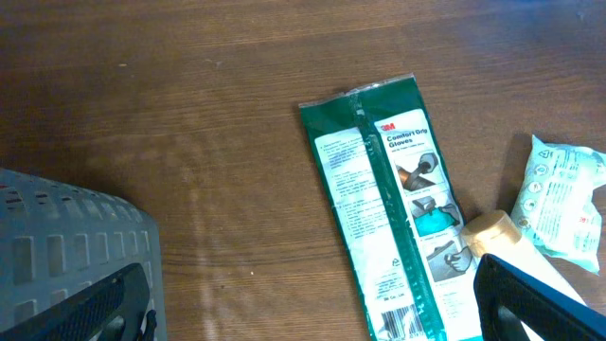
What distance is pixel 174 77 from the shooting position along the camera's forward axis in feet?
1.273

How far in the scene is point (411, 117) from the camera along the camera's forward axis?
34.9 centimetres

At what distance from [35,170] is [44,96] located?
0.321 feet

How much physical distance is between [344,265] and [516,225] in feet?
0.602

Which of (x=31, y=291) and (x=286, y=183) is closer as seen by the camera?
(x=31, y=291)

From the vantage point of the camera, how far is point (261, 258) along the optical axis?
1.142 feet

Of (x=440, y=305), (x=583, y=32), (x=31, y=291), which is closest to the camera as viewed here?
(x=31, y=291)

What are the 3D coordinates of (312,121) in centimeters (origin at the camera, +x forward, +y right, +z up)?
(35.8, 1.0, 5.7)

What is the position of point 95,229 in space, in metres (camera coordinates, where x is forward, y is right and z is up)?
(0.237, -0.163, -0.045)

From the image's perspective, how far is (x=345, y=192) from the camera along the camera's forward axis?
33.9cm

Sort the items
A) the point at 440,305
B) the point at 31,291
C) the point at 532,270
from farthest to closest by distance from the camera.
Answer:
1. the point at 440,305
2. the point at 532,270
3. the point at 31,291

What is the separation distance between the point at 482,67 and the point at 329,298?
321 mm

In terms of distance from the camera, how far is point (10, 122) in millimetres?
395

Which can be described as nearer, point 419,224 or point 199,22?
point 419,224

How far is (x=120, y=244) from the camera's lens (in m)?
0.267

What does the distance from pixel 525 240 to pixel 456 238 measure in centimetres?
6.0

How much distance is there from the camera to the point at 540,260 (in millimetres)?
288

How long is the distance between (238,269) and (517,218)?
0.305m

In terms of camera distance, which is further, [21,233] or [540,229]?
[540,229]

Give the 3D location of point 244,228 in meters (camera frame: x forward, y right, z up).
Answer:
(0.354, -0.069, -0.066)

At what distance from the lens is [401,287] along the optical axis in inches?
12.58

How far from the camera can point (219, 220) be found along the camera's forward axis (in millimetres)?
358

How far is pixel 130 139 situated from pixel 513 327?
16.24 inches
